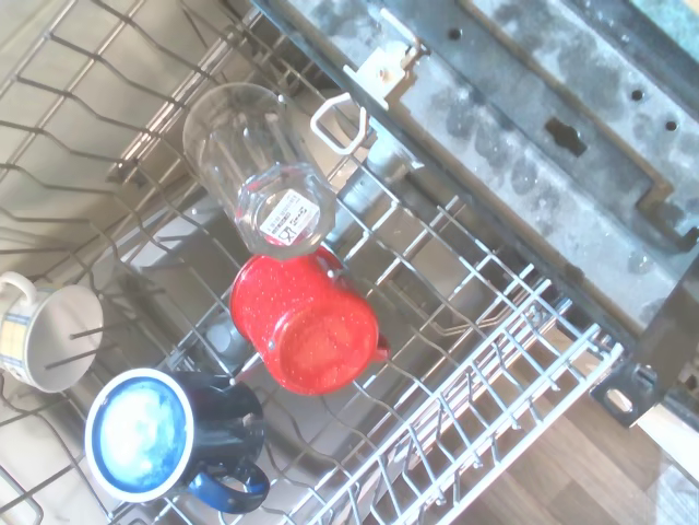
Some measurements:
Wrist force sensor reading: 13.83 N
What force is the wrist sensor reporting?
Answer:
The wrist sensor is reporting 13.83 N.
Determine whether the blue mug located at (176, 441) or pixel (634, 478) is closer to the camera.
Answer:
the blue mug located at (176, 441)
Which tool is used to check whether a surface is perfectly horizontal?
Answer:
A spirit level
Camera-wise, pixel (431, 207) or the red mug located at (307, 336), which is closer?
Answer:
the red mug located at (307, 336)
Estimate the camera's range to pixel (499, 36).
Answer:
29.1 cm
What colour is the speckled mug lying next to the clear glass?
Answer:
The speckled mug is red.
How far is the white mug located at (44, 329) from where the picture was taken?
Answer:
48.1 cm
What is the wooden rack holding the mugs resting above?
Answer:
The rack is not wooden; it is made of metal wire, and it sits above the inside of what looks like a dishwasher.
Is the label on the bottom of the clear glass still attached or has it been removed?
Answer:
The label is still attached to the bottom of the glass.
